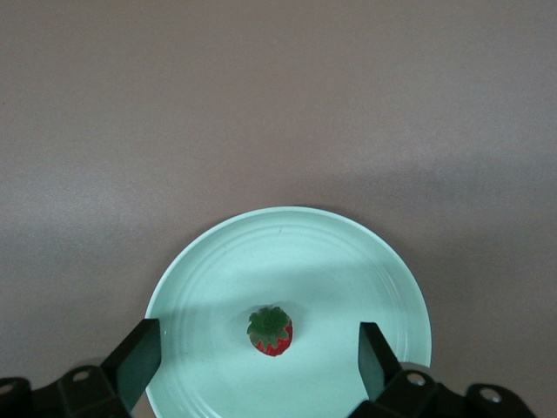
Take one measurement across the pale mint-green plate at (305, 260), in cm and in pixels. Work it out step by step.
True span ≈ 18.8 cm
Edges: (147, 312), (426, 312)
Apparent span = 426 − 147 = 279 px
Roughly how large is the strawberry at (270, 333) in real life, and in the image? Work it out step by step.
True span ≈ 3.1 cm
Edges: (270, 306), (270, 354)
Apparent span = 354 − 306 = 48 px
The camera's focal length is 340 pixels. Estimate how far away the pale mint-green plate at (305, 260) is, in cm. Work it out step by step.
Distance = focal length × true span / apparent span = 340 × 18.8 / 279 = 22.9 cm
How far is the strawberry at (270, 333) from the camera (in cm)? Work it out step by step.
Distance = focal length × true span / apparent span = 340 × 3.1 / 48 = 22.0 cm
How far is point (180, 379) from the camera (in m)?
0.240
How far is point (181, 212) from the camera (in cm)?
24.7
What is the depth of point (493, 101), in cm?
25.5
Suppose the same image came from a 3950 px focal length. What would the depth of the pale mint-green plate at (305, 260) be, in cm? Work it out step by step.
Distance = focal length × true span / apparent span = 3950 × 18.8 / 279 = 266.2 cm
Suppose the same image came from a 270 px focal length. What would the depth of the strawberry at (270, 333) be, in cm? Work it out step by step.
Distance = focal length × true span / apparent span = 270 × 3.1 / 48 = 17.4 cm
